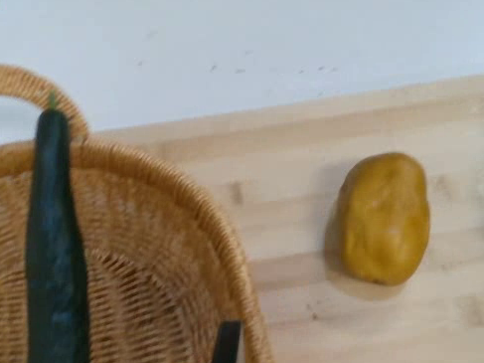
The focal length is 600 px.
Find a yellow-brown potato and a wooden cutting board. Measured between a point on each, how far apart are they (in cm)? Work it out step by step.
Yellow-brown potato: pixel (385, 219), depth ≈ 37.8 cm
Wooden cutting board: pixel (460, 114), depth ≈ 48.6 cm
Gap in the image plane ≈ 11.9 cm
Depth gap = 48.6 - 37.8 = 10.8 cm
Distance = sqrt(gap in the image plane^2 + depth gap^2) = sqrt(11.9^2 + 10.8^2) = 16.1 cm
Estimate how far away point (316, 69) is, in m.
0.548
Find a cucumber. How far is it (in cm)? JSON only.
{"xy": [55, 293], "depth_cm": 33.9}
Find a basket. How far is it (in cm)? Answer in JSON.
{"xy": [162, 282], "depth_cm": 41.2}
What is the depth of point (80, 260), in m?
0.352
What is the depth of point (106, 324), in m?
0.400
